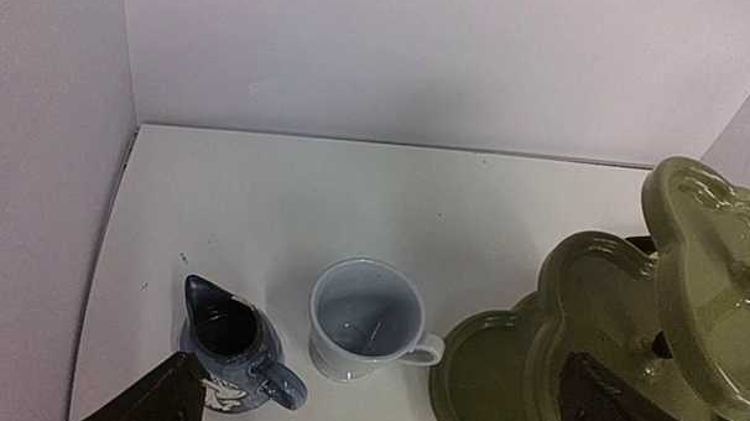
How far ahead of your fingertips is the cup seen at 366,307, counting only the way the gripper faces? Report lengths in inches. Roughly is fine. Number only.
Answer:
8
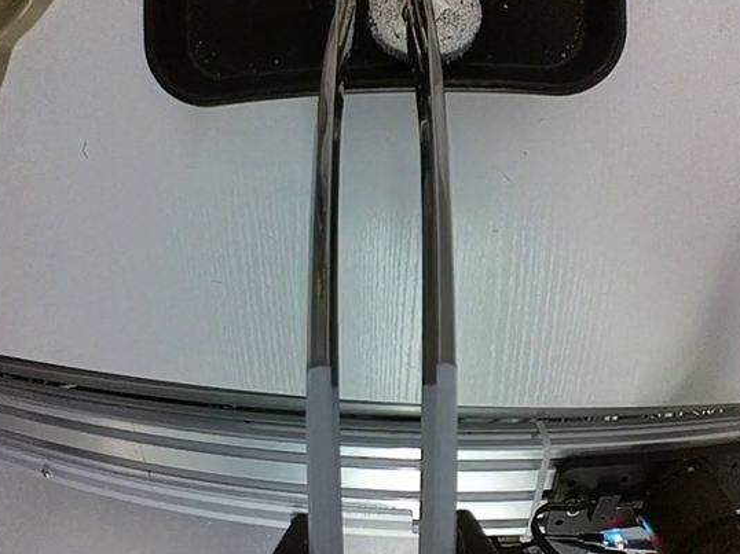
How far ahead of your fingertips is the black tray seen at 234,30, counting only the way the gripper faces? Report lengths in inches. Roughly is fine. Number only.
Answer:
8
